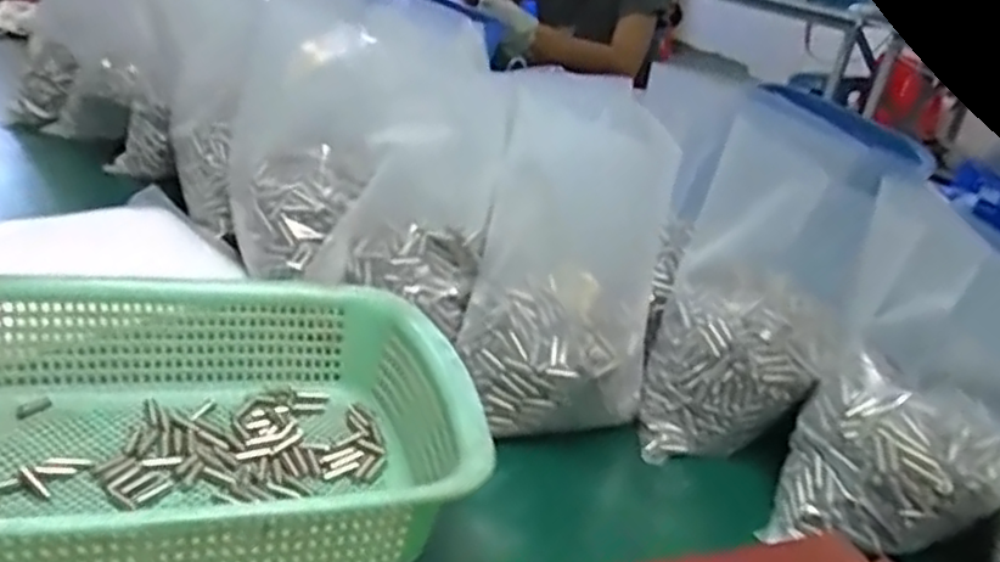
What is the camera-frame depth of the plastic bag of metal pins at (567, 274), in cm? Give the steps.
Edges: (594, 76), (542, 432)
Actual size parallel to the image plane ≈ 23.9 cm
Size in pixels = √((594 − 542)² + (432 − 76)²) = 360 px
Focal length ≈ 800 px
Depth = focal length × actual size / size in pixels = 800 × 23.9 / 360 = 53.1 cm
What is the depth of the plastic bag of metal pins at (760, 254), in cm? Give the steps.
Edges: (767, 91), (663, 461)
Actual size parallel to the image plane ≈ 26.2 cm
Size in pixels = √((767 − 663)² + (461 − 91)²) = 384 px
Depth = focal length × actual size / size in pixels = 800 × 26.2 / 384 = 54.6 cm
